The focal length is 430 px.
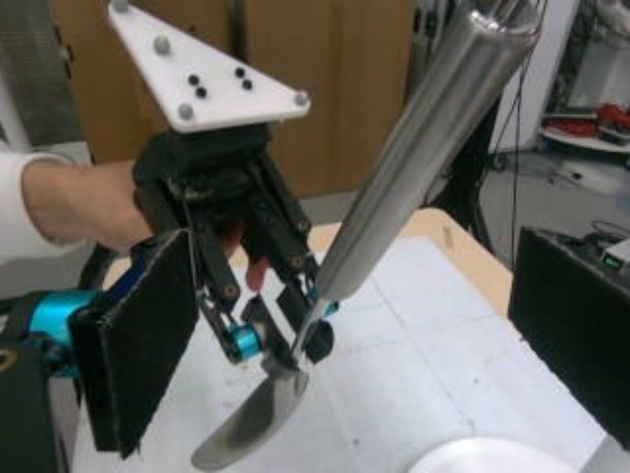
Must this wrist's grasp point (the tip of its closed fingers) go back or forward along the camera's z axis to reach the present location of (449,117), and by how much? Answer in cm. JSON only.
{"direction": "back", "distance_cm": 2.6}

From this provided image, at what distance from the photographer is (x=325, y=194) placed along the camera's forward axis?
2.198m

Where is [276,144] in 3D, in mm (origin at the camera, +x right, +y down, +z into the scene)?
(-174, -415, 1936)

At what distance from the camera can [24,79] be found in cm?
234.5

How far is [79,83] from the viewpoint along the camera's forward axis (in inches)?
61.93

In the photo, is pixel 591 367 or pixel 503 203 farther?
pixel 503 203

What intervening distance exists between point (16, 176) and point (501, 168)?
2542mm

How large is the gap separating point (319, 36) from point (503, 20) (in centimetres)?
185.1

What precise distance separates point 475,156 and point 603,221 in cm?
108.0

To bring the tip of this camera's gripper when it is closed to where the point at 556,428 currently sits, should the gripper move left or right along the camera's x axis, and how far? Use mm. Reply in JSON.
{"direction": "right", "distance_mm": 234}

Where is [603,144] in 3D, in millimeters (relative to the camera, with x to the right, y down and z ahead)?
(1646, -523, 2445)

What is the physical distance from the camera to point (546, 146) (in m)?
2.731

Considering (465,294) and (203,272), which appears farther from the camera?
(465,294)

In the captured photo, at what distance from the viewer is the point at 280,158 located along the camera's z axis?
197.9 centimetres

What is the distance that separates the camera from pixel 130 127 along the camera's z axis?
66.57 inches

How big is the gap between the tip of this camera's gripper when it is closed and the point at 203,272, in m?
0.111

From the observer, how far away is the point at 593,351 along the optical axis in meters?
0.074

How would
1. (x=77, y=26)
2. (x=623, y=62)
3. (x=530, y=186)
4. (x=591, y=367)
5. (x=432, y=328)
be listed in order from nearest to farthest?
(x=591, y=367)
(x=432, y=328)
(x=77, y=26)
(x=530, y=186)
(x=623, y=62)

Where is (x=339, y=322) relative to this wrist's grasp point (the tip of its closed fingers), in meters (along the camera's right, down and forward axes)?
(0.024, 0.103, 0.434)

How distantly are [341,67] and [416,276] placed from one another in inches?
58.01

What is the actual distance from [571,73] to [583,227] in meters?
1.311

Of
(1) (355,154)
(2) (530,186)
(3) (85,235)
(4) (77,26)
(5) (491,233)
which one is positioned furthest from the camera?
(2) (530,186)

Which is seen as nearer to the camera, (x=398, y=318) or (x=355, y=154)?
(x=398, y=318)

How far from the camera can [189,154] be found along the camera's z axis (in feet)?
0.589

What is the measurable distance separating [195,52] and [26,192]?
0.564 ft

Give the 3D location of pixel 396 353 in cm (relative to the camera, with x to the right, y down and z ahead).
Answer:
(9.6, 13.8, 50.6)

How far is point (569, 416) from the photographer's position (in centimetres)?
44.0
